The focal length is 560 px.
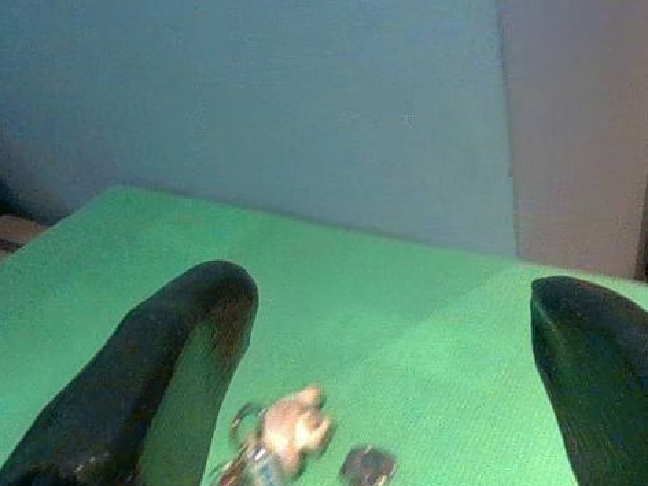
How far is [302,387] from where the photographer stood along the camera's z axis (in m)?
0.345

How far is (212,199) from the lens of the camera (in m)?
0.568

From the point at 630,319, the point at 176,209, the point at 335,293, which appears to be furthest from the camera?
the point at 176,209

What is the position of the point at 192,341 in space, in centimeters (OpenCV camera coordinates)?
(-1.8, 1.3, 7.7)

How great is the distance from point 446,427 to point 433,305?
3.72 inches

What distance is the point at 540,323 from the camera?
9.8 centimetres

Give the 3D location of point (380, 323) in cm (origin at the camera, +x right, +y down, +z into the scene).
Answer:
(3.8, 5.3, 37.3)

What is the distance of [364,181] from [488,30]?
154 millimetres

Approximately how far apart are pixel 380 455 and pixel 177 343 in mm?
247

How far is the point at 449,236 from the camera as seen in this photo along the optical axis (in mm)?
402

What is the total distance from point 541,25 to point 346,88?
12.5cm

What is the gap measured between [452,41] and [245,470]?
259 mm

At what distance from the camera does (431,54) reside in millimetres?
317

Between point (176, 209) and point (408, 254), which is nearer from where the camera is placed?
point (408, 254)

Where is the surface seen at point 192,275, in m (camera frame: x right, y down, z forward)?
(-0.022, 0.005, 0.096)

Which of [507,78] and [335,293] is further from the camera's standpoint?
[335,293]

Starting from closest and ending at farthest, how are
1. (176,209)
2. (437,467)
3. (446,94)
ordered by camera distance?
(437,467) < (446,94) < (176,209)

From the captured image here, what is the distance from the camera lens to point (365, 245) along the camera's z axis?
44.5 cm

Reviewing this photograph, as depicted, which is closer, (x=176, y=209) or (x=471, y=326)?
(x=471, y=326)

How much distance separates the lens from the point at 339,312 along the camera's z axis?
39.2 cm

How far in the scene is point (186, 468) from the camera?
7.6 cm

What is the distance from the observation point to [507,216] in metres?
0.361

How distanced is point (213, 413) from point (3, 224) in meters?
0.969
